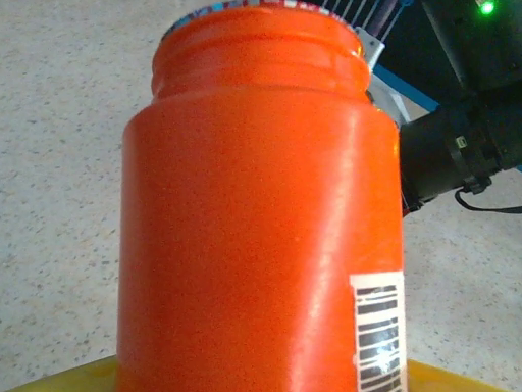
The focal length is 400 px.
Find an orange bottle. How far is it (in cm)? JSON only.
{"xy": [262, 212], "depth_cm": 5.3}
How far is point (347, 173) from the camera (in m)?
0.056
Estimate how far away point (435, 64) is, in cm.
59.6
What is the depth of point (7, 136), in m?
0.323
